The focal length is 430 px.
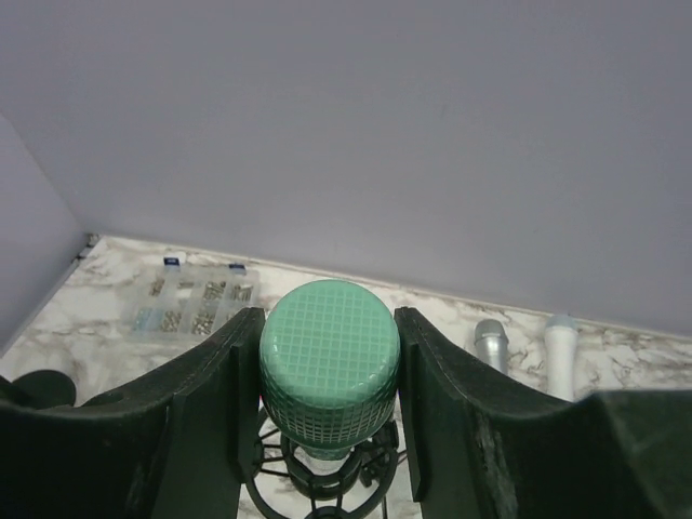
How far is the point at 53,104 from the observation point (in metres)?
0.610

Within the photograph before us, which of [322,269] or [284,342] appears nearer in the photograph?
[284,342]

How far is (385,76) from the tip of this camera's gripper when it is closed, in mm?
391

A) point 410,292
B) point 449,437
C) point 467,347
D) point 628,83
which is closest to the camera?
point 449,437

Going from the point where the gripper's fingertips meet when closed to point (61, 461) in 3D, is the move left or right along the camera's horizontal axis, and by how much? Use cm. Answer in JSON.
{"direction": "left", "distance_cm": 2.5}

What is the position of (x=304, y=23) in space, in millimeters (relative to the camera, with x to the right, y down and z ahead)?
(-47, -250, 442)

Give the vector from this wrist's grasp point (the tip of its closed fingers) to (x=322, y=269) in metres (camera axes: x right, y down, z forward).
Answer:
(-0.040, -0.005, 0.610)

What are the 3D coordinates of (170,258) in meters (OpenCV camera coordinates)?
(-0.304, -0.005, 0.721)

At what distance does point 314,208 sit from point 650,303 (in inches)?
20.87

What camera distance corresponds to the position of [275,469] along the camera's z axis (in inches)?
21.48

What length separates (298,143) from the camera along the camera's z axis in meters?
0.563

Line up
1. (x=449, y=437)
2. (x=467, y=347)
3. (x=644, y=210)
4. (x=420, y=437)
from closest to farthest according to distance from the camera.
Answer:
1. (x=449, y=437)
2. (x=420, y=437)
3. (x=644, y=210)
4. (x=467, y=347)

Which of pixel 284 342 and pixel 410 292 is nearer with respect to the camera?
pixel 284 342

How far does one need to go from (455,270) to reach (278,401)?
23.63 inches

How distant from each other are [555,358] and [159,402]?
645 millimetres

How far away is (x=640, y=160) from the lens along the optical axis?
18.49 inches

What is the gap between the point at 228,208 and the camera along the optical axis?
0.696 metres

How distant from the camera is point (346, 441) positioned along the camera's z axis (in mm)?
120

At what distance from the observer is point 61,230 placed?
0.782 meters

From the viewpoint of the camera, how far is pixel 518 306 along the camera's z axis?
70.7 cm

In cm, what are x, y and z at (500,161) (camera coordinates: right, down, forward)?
(18.4, -12.2, 51.4)

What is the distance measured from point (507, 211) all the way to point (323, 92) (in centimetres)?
28.4

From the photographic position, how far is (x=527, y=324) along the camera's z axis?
0.682 meters

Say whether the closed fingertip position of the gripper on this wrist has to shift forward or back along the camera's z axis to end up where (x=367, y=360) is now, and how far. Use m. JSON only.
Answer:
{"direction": "back", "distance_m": 0.037}

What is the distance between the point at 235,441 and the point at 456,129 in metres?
0.467

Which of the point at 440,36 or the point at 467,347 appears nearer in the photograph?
the point at 440,36

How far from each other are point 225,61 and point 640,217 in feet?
1.779
